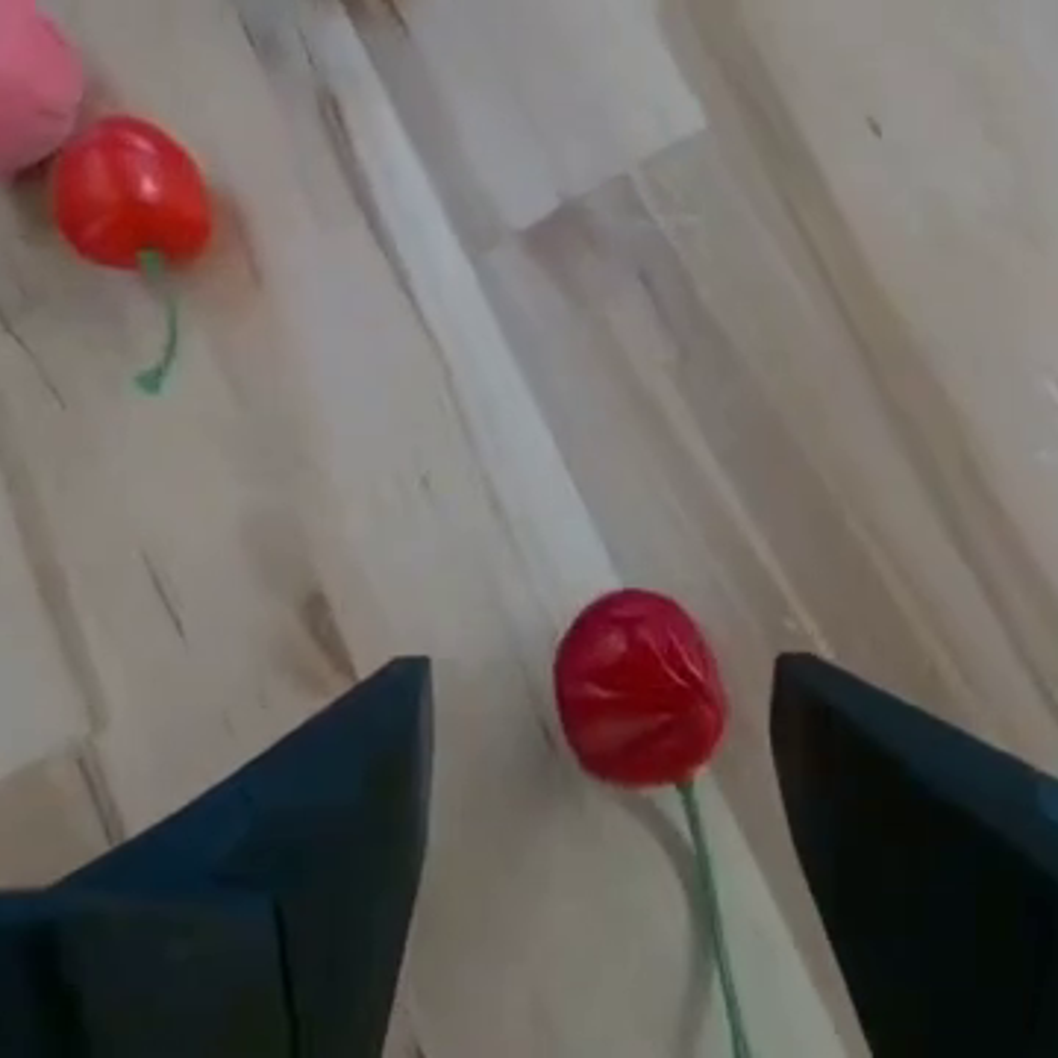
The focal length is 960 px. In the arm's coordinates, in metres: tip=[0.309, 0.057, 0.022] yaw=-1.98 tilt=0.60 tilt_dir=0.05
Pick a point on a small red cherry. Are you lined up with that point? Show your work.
Small red cherry: at (639, 683)
Going straight down, the gripper lands at: (638, 698)
Gap right in the picture ≈ 0.000 m
Gap up in the picture ≈ 0.002 m
Picture right, in the arm's axes = (cos(yaw), sin(yaw)) = (cos(-1.98), sin(-1.98)) = (-0.398, -0.917)
Picture up, in the arm's axes = (-sin(yaw), cos(yaw)) = (0.917, -0.398)
Move = gap right × picture right + gap up × picture up = 0.000 × (-0.398, -0.917) + 0.002 × (0.917, -0.398) = (0.002, -0.001) m
New position = tip + move = (0.309, 0.057) + (0.002, -0.001) = (0.311, 0.056) m
Length of the move = √(0.002² + (-0.001)²) = 0.002 m
Lined up (within 0.02 m)? 0.002 < 0.02, so yes
